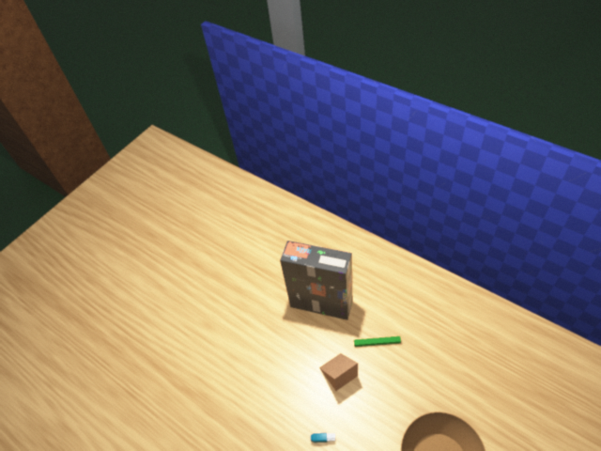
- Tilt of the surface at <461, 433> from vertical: 27 degrees
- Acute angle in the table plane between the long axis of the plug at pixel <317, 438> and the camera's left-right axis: 0 degrees
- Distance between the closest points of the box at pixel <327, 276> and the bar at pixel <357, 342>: 1.9 inches
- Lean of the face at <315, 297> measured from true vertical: 0 degrees
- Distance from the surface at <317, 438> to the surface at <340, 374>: 4.7 inches
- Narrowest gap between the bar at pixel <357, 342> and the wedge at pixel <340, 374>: 1.2 inches
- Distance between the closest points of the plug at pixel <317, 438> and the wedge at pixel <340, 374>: 3.1 inches
